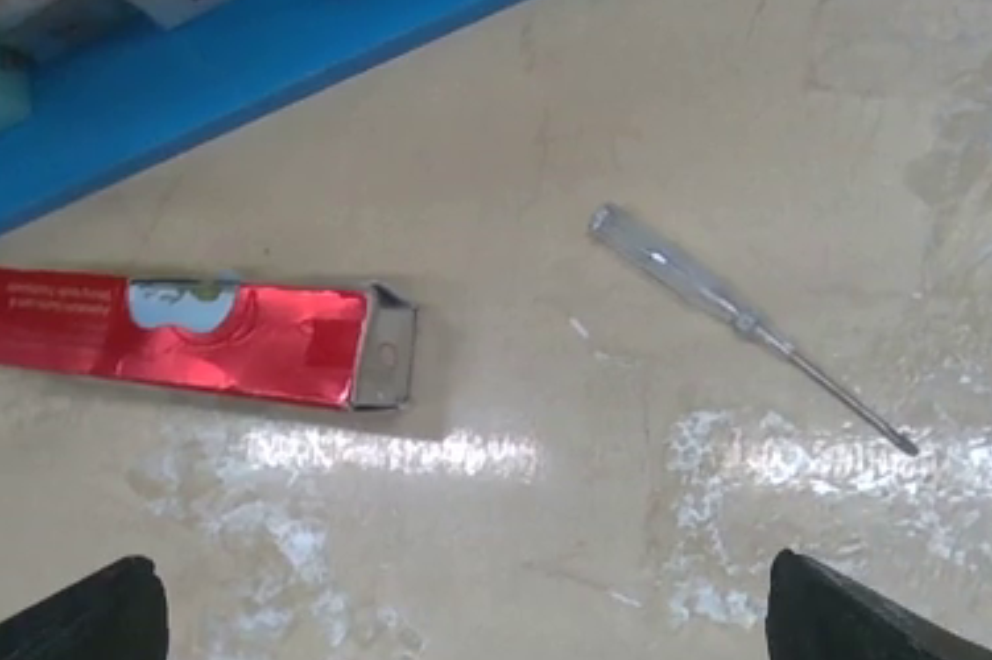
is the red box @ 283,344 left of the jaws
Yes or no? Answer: Yes.
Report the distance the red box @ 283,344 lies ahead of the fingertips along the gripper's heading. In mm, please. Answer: 185mm in the pointing direction.
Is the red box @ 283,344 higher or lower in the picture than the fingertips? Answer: In the picture, the red box @ 283,344 appears higher than the fingertips.
